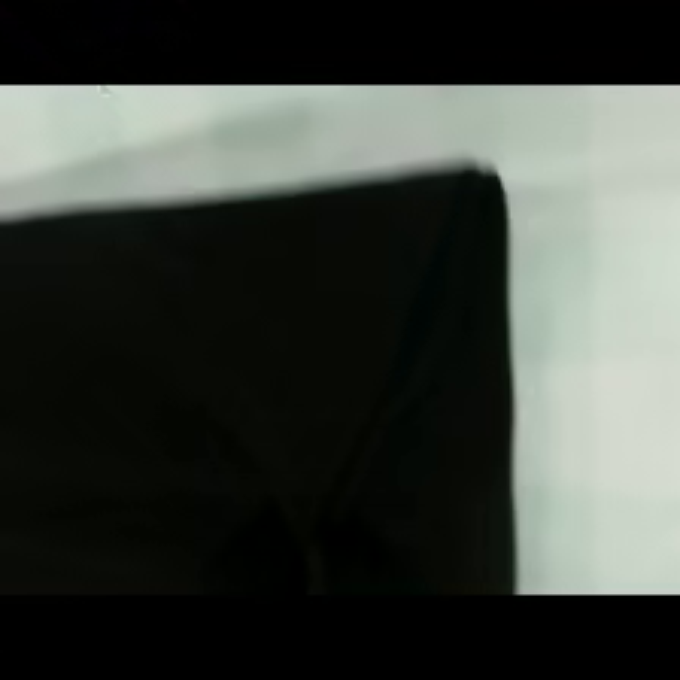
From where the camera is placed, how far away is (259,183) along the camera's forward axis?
235mm

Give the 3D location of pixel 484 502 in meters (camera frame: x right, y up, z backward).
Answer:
(0.059, -0.039, -0.217)

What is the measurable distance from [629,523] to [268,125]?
168 millimetres

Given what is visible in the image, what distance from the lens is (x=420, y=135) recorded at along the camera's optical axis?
0.661 feet

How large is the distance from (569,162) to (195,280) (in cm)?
12.5

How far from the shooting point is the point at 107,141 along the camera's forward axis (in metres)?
0.26

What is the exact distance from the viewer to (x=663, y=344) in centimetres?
18.9

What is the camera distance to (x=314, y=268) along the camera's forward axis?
0.754 ft

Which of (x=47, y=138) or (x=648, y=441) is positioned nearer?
(x=648, y=441)

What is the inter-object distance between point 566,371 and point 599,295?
2.4 cm

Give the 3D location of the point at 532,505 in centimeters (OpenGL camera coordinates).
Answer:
(7.7, -4.1, -22.4)

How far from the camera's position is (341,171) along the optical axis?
0.715 feet

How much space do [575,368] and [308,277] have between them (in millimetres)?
88

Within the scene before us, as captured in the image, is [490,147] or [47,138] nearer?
[490,147]

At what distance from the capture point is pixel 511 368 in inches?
8.31

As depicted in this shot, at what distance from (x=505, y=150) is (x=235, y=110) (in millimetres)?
90

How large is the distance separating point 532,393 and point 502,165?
0.223ft

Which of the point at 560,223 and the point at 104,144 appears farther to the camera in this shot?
the point at 104,144

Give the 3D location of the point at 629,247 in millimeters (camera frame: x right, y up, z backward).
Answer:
(89, 35, -185)

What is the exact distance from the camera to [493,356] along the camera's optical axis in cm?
21.2

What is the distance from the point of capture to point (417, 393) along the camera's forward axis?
0.718ft
